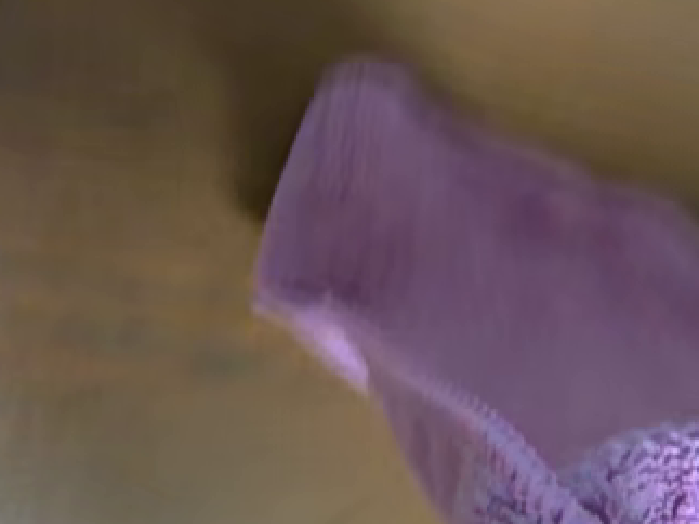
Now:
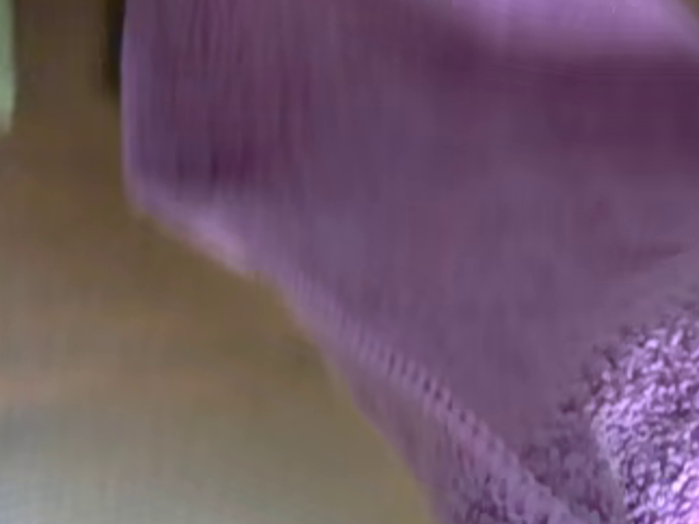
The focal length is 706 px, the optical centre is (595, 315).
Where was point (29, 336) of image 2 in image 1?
out of view
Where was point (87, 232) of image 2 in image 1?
out of view
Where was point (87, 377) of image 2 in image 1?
out of view
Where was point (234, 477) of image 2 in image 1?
[102, 473]
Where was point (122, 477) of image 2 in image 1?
out of view
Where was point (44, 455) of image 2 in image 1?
out of view
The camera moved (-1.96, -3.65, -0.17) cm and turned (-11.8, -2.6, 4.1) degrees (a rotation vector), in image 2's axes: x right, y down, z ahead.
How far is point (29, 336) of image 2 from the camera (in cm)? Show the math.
In image 1: out of view, so can't triangulate
Depth by eye: about 17.9 cm
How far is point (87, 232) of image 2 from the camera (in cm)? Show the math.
In image 1: out of view, so can't triangulate
Depth by eye: about 18.5 cm
